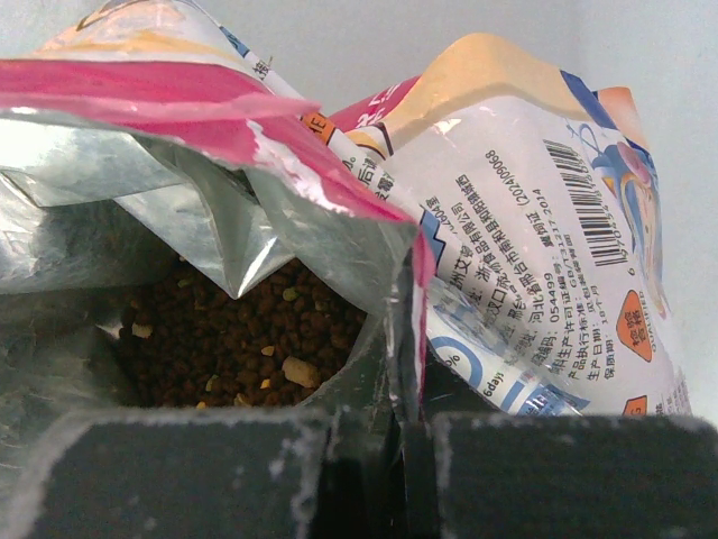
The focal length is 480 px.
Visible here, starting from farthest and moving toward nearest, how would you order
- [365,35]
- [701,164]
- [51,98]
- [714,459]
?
[701,164]
[365,35]
[51,98]
[714,459]

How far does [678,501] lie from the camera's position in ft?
0.09

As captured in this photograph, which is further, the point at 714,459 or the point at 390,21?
the point at 390,21

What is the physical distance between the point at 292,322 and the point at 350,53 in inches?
6.19

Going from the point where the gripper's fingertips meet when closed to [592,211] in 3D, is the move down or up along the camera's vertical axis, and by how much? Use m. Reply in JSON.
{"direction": "up", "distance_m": 0.036}

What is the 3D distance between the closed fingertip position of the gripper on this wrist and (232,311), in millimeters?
146

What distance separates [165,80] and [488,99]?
87 mm

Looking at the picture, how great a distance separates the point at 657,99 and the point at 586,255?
251 mm

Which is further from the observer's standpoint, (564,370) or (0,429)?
(0,429)

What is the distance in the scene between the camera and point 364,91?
28.2cm

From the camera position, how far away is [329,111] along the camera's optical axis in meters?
0.28

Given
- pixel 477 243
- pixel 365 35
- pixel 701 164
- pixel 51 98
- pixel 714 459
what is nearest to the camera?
pixel 714 459

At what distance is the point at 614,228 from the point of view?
5.57 inches

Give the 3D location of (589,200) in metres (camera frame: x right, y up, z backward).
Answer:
(0.070, 0.021, -0.140)

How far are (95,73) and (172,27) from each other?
2.7 cm

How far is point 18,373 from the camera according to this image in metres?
0.25

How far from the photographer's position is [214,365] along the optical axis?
0.898 feet

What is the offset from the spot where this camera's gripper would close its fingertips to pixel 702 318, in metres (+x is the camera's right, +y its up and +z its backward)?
(0.236, -0.017, -0.178)

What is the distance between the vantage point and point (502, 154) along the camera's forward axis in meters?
0.13

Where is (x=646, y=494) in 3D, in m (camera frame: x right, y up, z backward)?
(0.018, -0.014, -0.029)

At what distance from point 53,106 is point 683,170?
1.202 feet

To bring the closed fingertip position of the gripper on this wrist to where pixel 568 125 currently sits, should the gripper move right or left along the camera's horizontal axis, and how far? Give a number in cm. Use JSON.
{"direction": "right", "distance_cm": 5.5}

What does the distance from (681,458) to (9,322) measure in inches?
11.58

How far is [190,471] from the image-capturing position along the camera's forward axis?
0.03 meters

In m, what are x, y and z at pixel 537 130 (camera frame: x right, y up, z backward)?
(0.053, 0.041, -0.140)

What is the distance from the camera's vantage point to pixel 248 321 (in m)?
0.27

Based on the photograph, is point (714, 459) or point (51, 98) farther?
point (51, 98)
